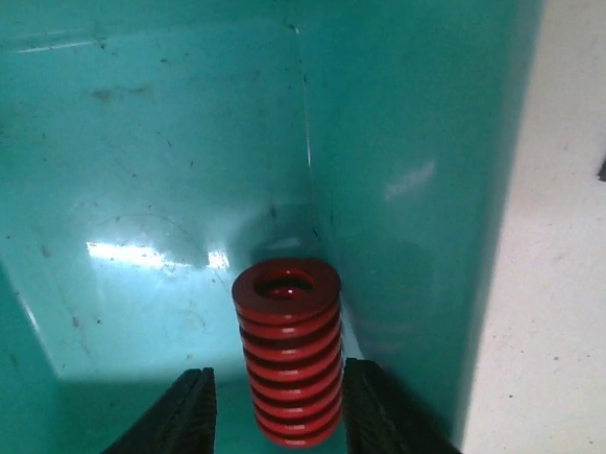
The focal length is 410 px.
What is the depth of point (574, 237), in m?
0.145
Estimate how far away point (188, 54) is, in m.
0.097
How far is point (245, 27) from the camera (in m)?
0.097
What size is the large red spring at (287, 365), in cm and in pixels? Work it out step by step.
Physical size ≈ 5.4 cm
Edges: (285, 259), (290, 446)
Apparent size = √((290 − 285)² + (446 − 259)²) = 187 px
